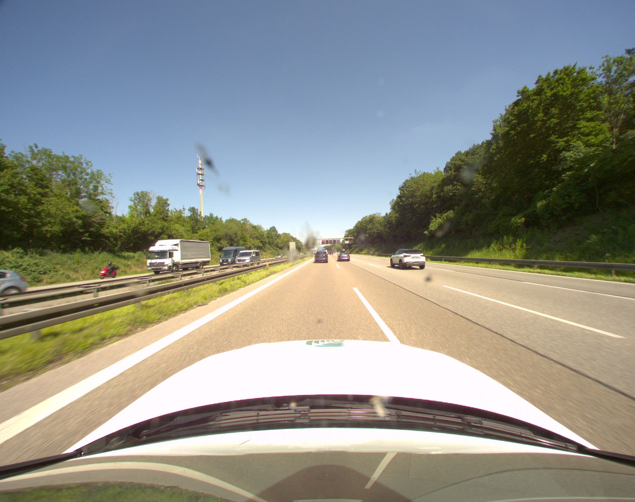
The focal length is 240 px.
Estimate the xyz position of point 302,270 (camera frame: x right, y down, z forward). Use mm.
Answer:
(-1632, 1699, 19805)

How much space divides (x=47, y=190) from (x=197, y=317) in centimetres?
4015

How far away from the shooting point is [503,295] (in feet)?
24.9

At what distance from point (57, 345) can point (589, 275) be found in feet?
61.6

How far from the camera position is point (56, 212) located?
25909 millimetres

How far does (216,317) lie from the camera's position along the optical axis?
5.68 meters

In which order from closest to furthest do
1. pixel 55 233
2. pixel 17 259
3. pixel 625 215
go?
1. pixel 625 215
2. pixel 17 259
3. pixel 55 233

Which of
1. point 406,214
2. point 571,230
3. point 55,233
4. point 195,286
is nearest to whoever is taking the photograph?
point 195,286

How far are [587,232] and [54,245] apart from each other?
5097 centimetres

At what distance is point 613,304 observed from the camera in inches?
243

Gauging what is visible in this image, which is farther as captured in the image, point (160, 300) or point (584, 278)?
point (584, 278)

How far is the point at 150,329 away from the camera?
15.6 feet

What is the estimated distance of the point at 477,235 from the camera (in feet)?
100

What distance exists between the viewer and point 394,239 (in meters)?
69.2

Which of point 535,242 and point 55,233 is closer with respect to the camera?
point 535,242

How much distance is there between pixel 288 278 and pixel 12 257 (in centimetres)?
2803

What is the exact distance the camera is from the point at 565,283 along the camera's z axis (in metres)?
9.78

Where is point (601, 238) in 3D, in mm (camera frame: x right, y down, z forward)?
(18302, -698, 15569)

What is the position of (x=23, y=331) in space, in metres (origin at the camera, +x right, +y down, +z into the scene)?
(-4.20, 1.13, 3.34)

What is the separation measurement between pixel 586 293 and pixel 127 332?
1263 centimetres

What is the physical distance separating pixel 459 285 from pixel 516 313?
4.72 m

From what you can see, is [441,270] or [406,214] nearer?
[441,270]

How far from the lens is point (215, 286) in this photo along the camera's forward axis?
28.3ft
